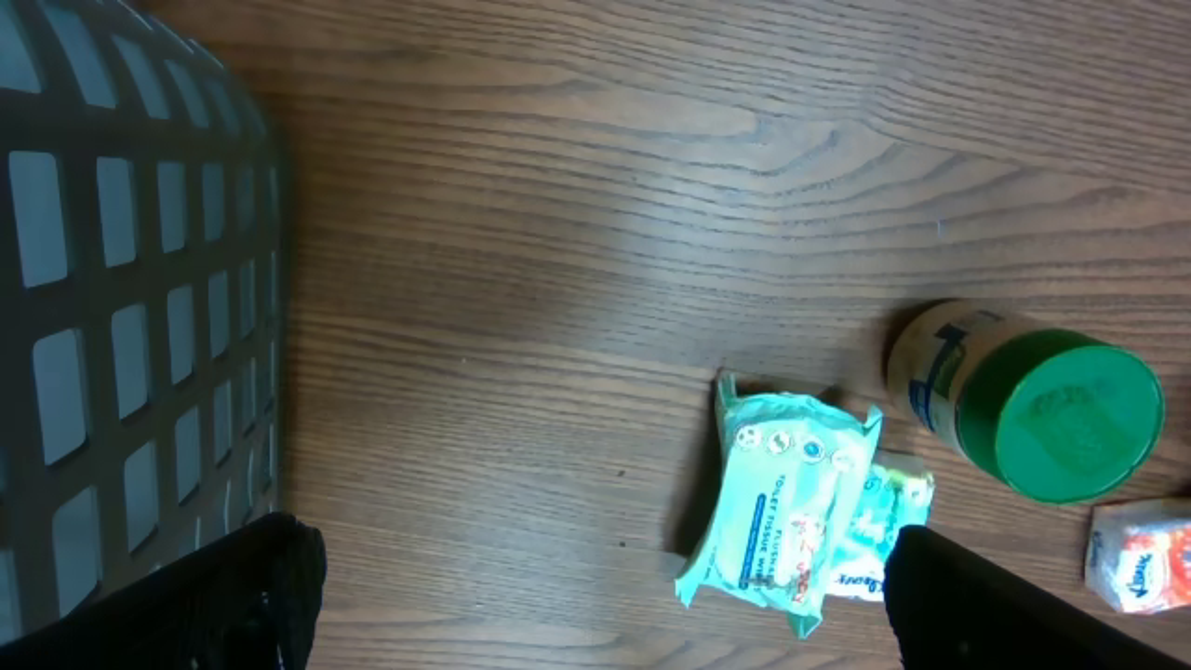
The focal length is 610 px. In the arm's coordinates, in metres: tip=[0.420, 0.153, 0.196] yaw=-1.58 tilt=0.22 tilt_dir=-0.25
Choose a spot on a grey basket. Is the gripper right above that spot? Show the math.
Grey basket: pixel (142, 168)
Where the gripper would land: (572, 307)
Offset right in the picture ≈ -0.103 m
Offset up in the picture ≈ 0.059 m
Picture right, in the arm's axes = (cos(yaw), sin(yaw)) = (cos(-1.58), sin(-1.58)) = (-0.009, -1.000)
Picture up, in the arm's axes = (-sin(yaw), cos(yaw)) = (1.000, -0.009)
Move = offset right × picture right + offset up × picture up = -0.103 × (-0.009, -1.000) + 0.059 × (1.000, -0.009) = (0.060, 0.102) m
New position = tip + move = (0.420, 0.153) + (0.060, 0.102) = (0.480, 0.255) m
Distance to move = √(0.060² + 0.102²) = 0.118 m
Lined up (within 0.02 m)? 0.118 ≥ 0.02, so no
